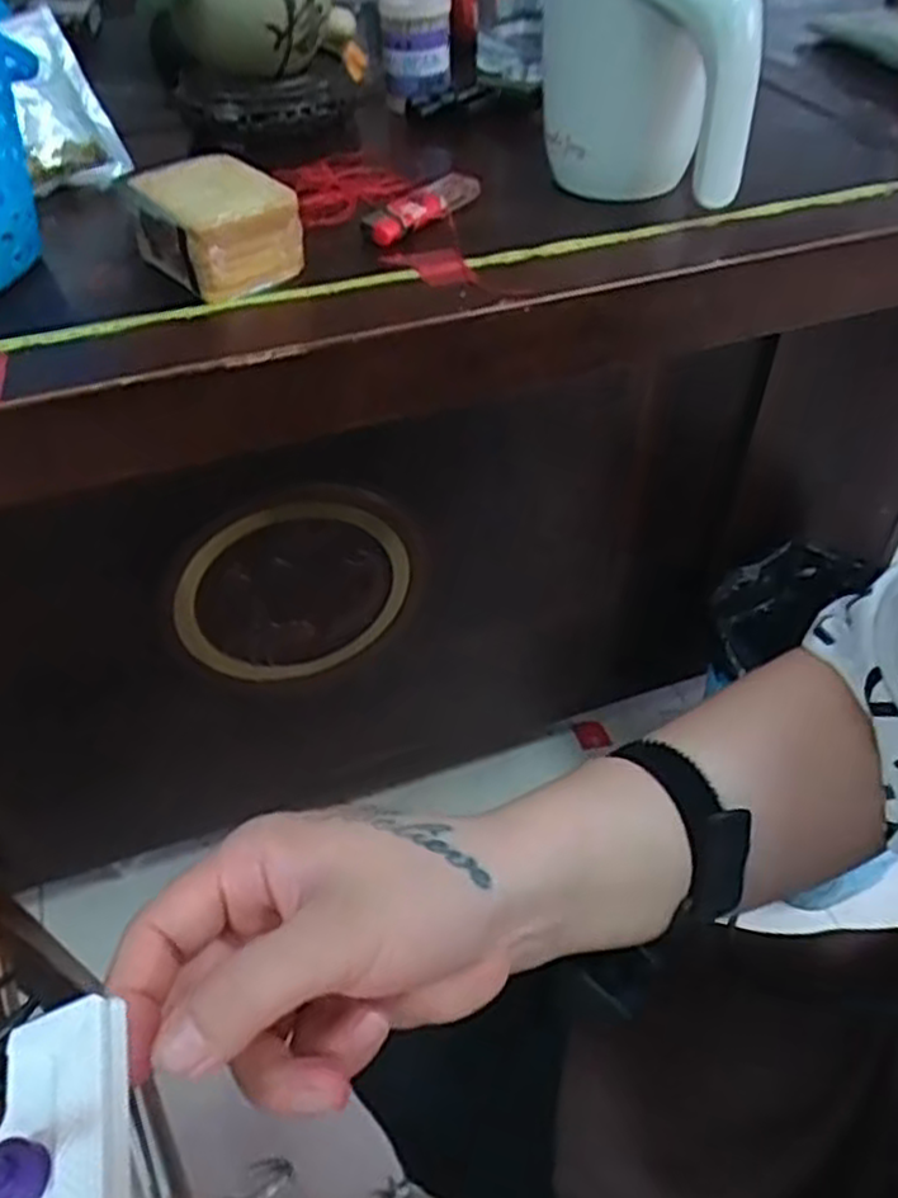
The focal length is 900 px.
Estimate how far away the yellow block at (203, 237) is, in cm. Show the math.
Edge pixels: (135, 231), (303, 231)
Actual size ≈ 8.0 cm
Apparent size = 303 − 135 = 168 px
Depth = focal length × actual size ÷ apparent size = 900 × 8.0 ÷ 168 = 42.9 cm
